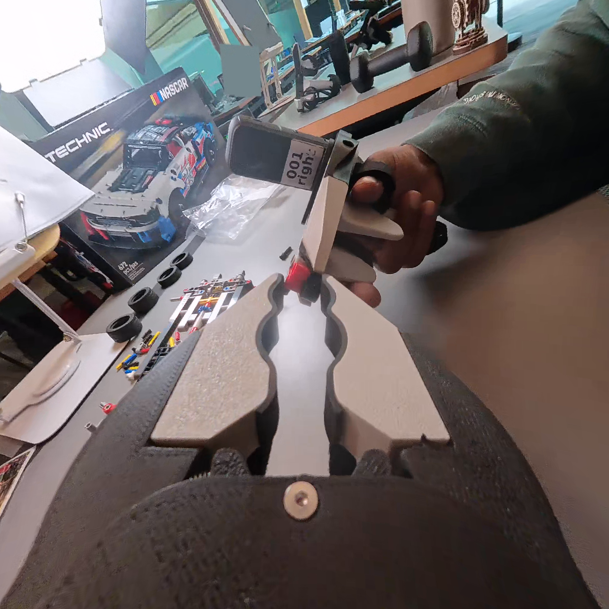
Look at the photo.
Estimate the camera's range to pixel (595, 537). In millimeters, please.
123 mm
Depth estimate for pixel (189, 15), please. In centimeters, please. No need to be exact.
427 cm
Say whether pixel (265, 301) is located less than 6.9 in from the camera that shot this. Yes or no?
yes
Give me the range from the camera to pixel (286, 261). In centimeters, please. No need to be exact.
39 cm
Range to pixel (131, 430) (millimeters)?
65 mm
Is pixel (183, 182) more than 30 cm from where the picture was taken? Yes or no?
yes
